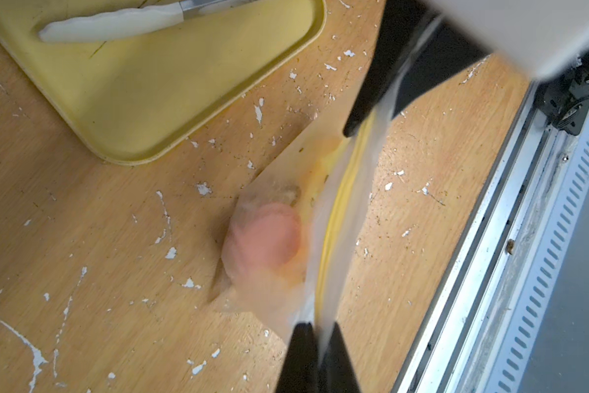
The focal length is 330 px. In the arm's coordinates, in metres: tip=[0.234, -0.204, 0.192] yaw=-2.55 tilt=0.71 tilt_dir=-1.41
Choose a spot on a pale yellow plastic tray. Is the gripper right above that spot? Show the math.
Pale yellow plastic tray: pixel (145, 97)
Going straight down, the gripper lands at: (234, 258)
Gap right in the image ≈ -0.070 m
Gap up in the image ≈ 0.112 m
Image right, in the arm's axes = (cos(yaw), sin(yaw)) = (cos(-2.55), sin(-2.55)) = (-0.830, -0.558)
Image up, in the arm's axes = (-sin(yaw), cos(yaw)) = (0.558, -0.830)
Move = gap right × image right + gap up × image up = -0.070 × (-0.830, -0.558) + 0.112 × (0.558, -0.830) = (0.121, -0.054) m
New position = tip + move = (0.234, -0.204) + (0.121, -0.054) = (0.355, -0.258) m
Length of the move = √(0.121² + (-0.054)²) = 0.133 m
Lined up (within 0.02 m)? 0.133 ≥ 0.02, so no
